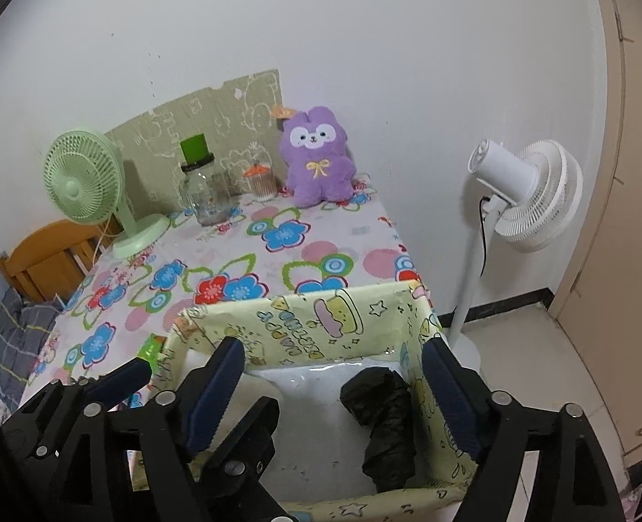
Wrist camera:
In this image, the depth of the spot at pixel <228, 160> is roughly 62.5 centimetres.
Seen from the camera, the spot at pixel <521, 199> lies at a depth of 50.2 centimetres.
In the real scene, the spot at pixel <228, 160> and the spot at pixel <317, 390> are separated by 57.7 centimetres, point to point.
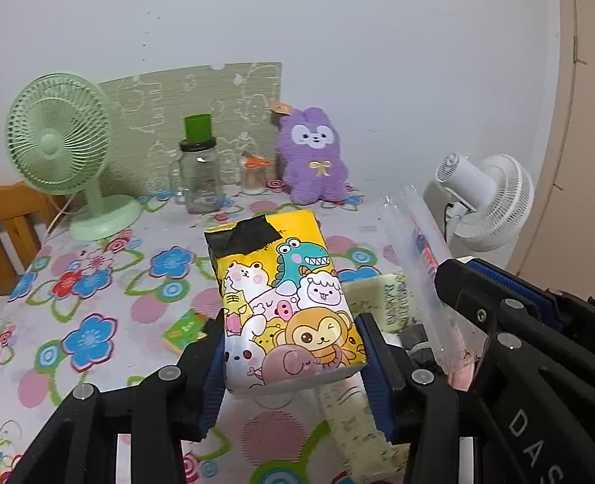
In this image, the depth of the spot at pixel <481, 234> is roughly 67.8 centimetres.
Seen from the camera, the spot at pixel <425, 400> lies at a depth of 6.3 centimetres.
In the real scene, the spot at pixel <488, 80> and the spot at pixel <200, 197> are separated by 90.7 centimetres, point to point.
